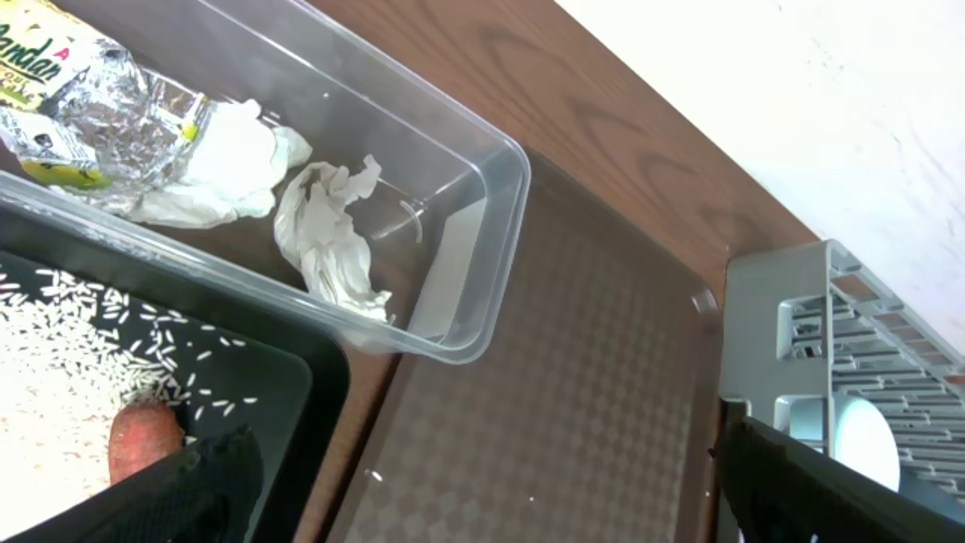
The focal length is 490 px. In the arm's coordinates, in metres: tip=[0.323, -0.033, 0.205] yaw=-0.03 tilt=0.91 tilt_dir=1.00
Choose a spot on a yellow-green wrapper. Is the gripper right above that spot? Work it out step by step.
Yellow-green wrapper: pixel (36, 68)
Spot straight below the gripper: (268, 423)
Error right in the image ≈ -0.126 m
Error up in the image ≈ 0.162 m
Image right, in the arm's axes = (cos(yaw), sin(yaw)) = (cos(-0.03), sin(-0.03)) = (1.000, -0.030)
Image up, in the arm's axes = (-sin(yaw), cos(yaw)) = (0.030, 1.000)
Move = error right * image right + error up * image up = -0.126 * (1.000, -0.030) + 0.162 * (0.030, 1.000) = (-0.121, 0.166) m
Target = tip + move = (0.323, -0.033) + (-0.121, 0.166) = (0.202, 0.133) m
Distance to move = sqrt((-0.121)^2 + 0.166^2) = 0.205 m
Lined up (within 0.02 m)? 0.205 >= 0.02, so no
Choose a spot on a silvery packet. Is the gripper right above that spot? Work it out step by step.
Silvery packet: pixel (122, 122)
Spot straight below the gripper: (268, 423)
Error right in the image ≈ -0.088 m
Error up in the image ≈ 0.137 m
Image right, in the arm's axes = (cos(yaw), sin(yaw)) = (cos(-0.03), sin(-0.03)) = (1.000, -0.030)
Image up, in the arm's axes = (-sin(yaw), cos(yaw)) = (0.030, 1.000)
Move = error right * image right + error up * image up = -0.088 * (1.000, -0.030) + 0.137 * (0.030, 1.000) = (-0.084, 0.140) m
Target = tip + move = (0.323, -0.033) + (-0.084, 0.140) = (0.239, 0.107) m
Distance to move = sqrt((-0.084)^2 + 0.140^2) = 0.163 m
Lined up (within 0.02 m)? 0.163 >= 0.02, so no
